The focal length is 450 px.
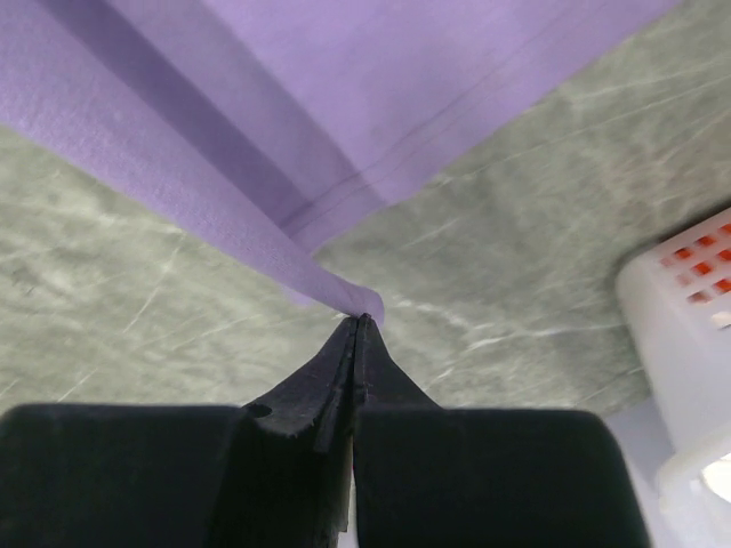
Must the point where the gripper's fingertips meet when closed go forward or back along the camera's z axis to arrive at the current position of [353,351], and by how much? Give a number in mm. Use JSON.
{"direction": "back", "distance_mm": 36}

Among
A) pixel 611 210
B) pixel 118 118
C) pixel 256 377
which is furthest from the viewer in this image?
pixel 256 377

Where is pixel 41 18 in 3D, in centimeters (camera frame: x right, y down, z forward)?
(-8.9, -6.8, 11.9)

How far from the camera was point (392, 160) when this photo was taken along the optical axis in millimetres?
171

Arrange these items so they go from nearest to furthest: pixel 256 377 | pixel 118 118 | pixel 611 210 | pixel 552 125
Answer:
pixel 118 118 → pixel 552 125 → pixel 611 210 → pixel 256 377

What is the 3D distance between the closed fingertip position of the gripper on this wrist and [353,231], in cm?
5.5

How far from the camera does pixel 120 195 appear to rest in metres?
0.16

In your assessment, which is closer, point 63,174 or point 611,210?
point 63,174

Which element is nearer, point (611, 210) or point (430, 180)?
point (430, 180)

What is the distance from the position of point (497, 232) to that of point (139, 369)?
188 mm

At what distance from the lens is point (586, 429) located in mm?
33

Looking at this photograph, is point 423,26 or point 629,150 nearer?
point 423,26

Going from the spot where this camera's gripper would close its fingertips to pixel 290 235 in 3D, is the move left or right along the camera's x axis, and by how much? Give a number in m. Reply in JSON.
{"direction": "left", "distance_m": 0.030}

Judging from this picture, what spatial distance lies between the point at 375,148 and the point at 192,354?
5.49 inches

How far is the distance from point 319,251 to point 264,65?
0.08 metres

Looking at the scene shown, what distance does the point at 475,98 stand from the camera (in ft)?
0.52

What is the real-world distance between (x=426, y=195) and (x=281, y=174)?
5.9cm

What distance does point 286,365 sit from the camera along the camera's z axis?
24.5cm

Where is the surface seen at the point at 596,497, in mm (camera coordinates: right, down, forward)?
(15, 15, 30)

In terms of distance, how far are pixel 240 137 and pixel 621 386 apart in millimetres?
324

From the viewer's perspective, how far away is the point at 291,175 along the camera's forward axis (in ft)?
0.55

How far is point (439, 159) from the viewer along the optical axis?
0.570ft

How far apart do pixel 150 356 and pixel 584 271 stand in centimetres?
22.6

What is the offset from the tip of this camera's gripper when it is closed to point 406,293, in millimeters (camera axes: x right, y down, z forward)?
(21, -7, 74)

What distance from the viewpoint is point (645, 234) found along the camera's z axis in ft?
0.74

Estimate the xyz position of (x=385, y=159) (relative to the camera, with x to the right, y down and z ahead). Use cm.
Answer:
(0.4, -4.2, 17.0)

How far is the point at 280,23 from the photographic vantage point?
5.21 inches
